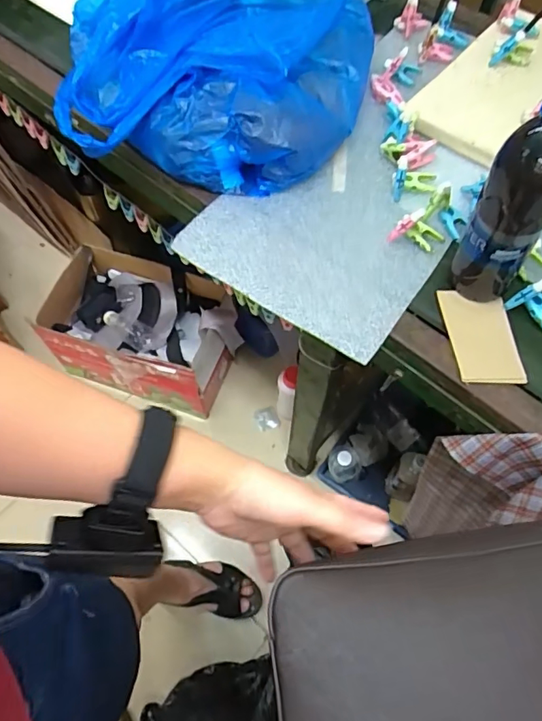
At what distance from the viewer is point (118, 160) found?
646mm

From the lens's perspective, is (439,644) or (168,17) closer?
(439,644)

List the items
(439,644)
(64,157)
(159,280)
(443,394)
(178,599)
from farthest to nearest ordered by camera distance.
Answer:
(159,280) → (178,599) → (64,157) → (443,394) → (439,644)

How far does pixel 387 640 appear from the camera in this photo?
30.6cm

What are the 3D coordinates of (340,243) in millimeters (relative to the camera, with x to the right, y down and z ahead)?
(79, -135, 578)

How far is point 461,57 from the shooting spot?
2.328 ft

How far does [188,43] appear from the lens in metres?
0.60

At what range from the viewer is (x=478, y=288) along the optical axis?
54.5 cm

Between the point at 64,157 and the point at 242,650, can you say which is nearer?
the point at 64,157

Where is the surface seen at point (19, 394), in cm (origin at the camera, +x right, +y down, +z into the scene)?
(-13.3, 1.7, 27.2)

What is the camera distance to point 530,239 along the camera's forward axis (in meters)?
0.46

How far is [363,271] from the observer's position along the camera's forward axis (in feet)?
1.83

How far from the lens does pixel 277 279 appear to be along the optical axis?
0.54 meters

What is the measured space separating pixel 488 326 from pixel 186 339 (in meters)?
0.77

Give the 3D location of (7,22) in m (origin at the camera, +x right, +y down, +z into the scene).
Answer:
(-0.399, -0.513, 0.757)

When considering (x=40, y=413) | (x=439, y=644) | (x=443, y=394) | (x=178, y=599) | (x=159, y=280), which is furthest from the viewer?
(x=159, y=280)

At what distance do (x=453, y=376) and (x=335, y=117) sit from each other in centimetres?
36.4

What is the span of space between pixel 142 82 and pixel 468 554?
22.62 inches

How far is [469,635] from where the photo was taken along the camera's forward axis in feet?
1.03

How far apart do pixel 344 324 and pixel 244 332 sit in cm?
74.7

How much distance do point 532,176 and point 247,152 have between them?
0.29 metres

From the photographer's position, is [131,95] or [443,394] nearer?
[443,394]

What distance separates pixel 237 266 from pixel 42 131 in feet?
1.69
